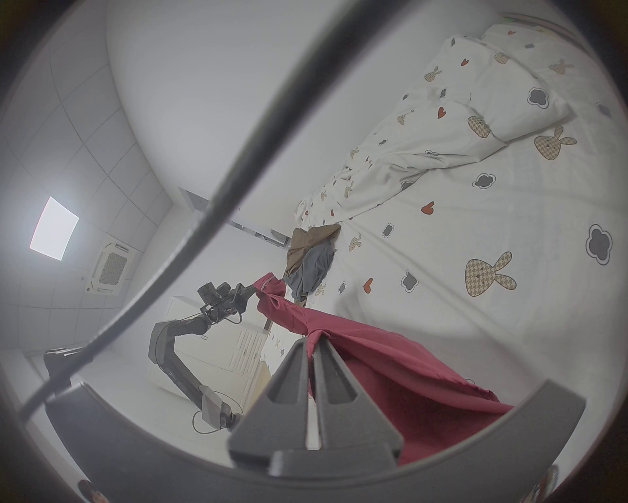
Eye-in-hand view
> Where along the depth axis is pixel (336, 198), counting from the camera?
~0.91m.
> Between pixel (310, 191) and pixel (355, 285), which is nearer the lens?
Pixel (355, 285).
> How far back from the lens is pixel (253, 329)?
~2.71m.
